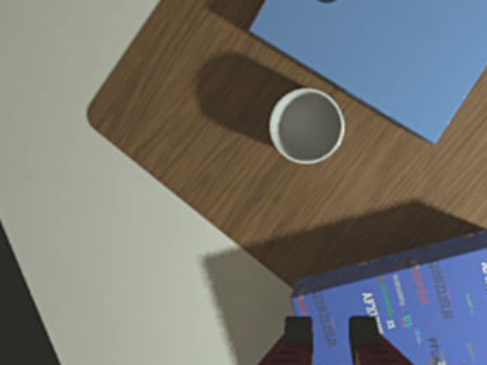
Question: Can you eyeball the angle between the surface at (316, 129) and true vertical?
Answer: 90 deg

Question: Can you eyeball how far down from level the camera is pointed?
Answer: 78 deg

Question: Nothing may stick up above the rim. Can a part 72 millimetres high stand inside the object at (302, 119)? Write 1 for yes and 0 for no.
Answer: 0

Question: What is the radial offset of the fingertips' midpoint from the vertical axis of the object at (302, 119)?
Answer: 67 millimetres

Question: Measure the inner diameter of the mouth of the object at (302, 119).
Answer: 44 millimetres

